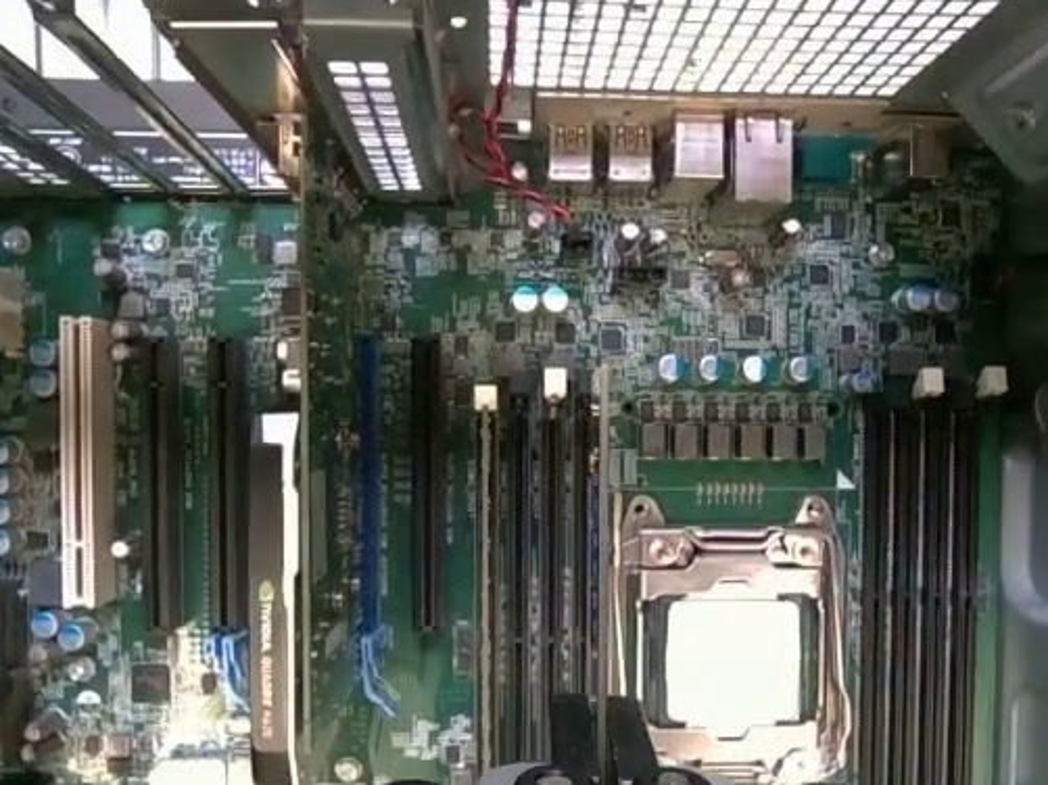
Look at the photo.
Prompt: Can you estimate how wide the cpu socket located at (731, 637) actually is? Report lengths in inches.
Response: 2.8 in

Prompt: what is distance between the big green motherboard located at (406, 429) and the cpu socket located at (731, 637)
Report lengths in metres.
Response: 0.121 m

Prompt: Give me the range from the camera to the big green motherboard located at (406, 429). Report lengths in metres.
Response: 0.258 m

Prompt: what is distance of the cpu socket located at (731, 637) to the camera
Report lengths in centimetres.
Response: 25.8 cm

